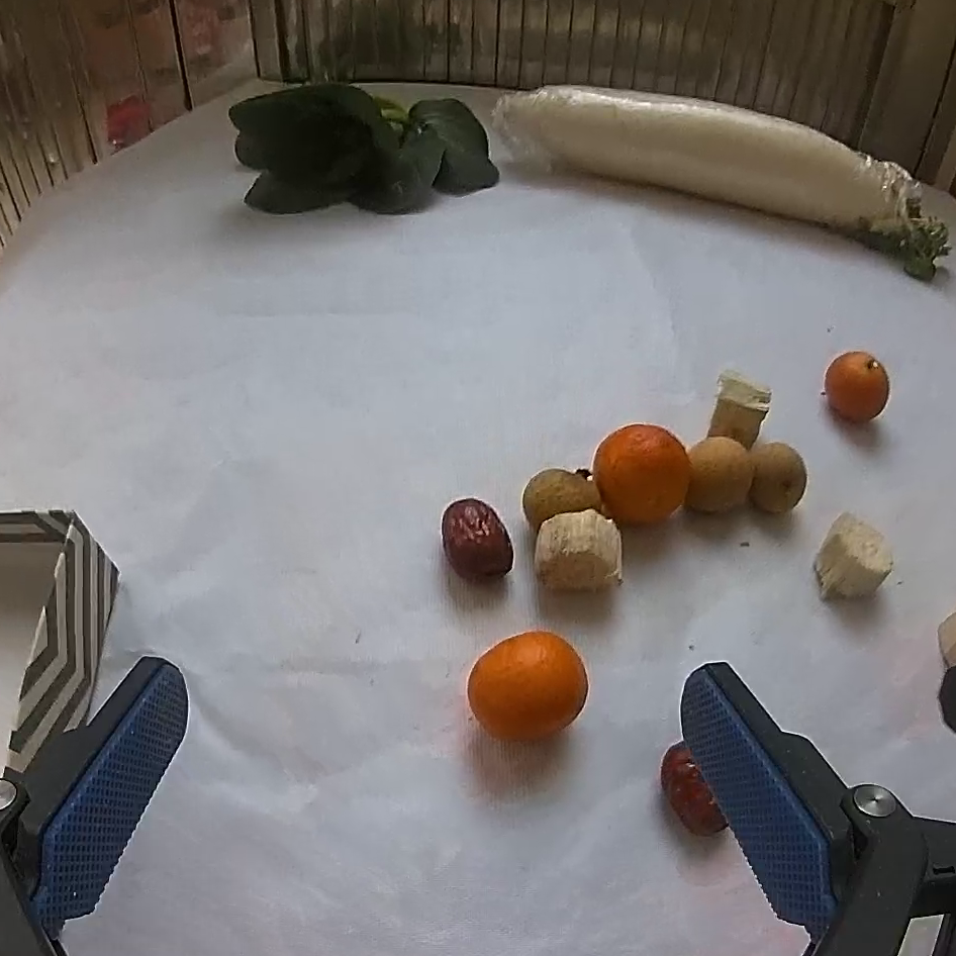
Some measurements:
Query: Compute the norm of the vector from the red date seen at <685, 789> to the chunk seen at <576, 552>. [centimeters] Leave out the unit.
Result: 7.6
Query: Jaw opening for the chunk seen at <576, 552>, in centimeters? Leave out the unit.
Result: 2.7
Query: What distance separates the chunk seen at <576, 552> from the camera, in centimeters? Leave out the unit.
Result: 17.9
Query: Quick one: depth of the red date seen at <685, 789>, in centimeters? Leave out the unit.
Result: 14.6
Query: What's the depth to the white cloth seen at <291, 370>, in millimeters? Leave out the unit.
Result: 258
